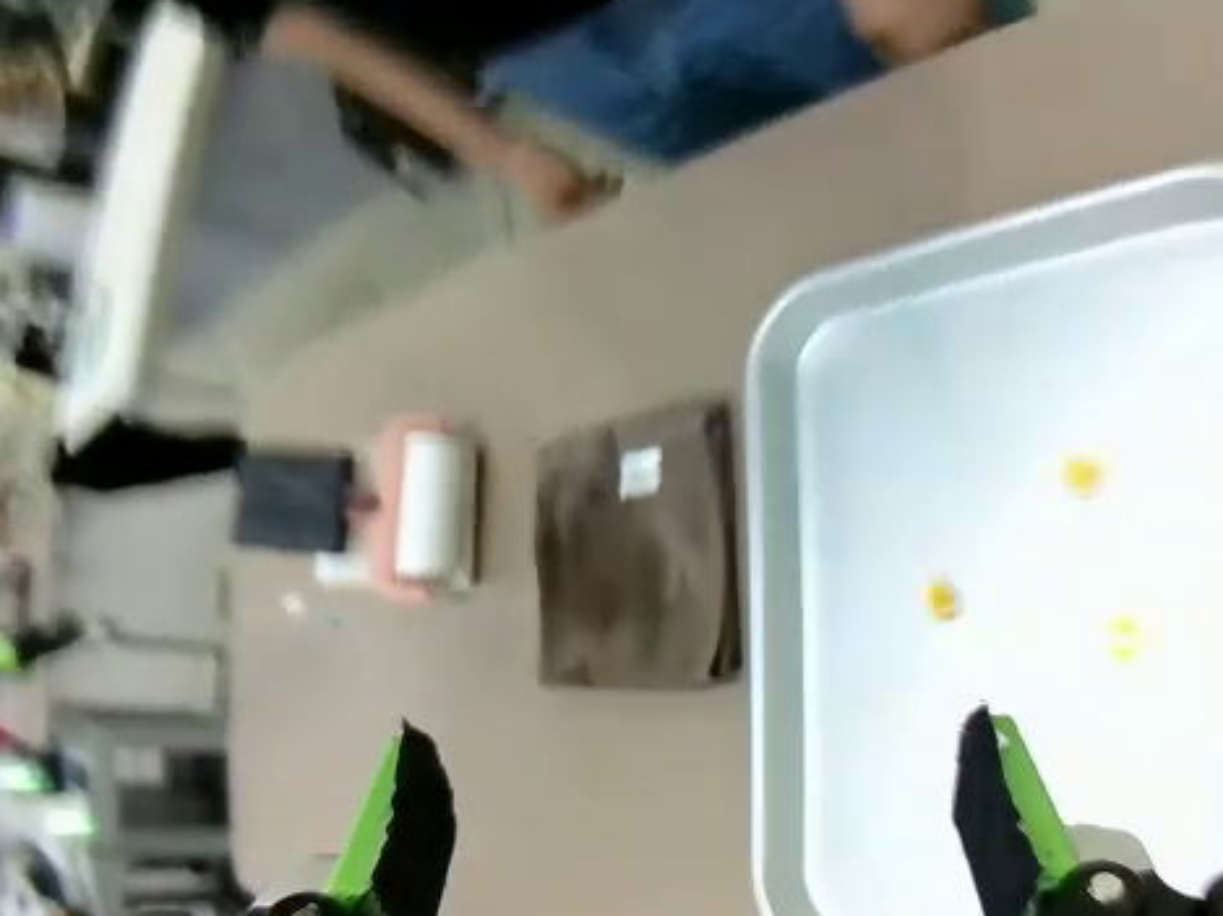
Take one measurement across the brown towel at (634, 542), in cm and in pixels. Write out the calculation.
Actual size: about 16.3 cm
Endpoints: (629, 419), (642, 688)
Size in the image = sqrt((642 - 629)^2 + (688 - 419)^2) = 269 px
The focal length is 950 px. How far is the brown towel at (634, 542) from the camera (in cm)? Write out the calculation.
Distance = focal length * actual size / size in the image = 950 * 16.3 / 269 = 57.6 cm
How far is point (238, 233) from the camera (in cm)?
350.4
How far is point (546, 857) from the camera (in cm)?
59.7
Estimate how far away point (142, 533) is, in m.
3.338
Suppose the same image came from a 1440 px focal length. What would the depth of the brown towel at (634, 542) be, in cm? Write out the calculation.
Distance = focal length * actual size / size in the image = 1440 * 16.3 / 269 = 87.3 cm
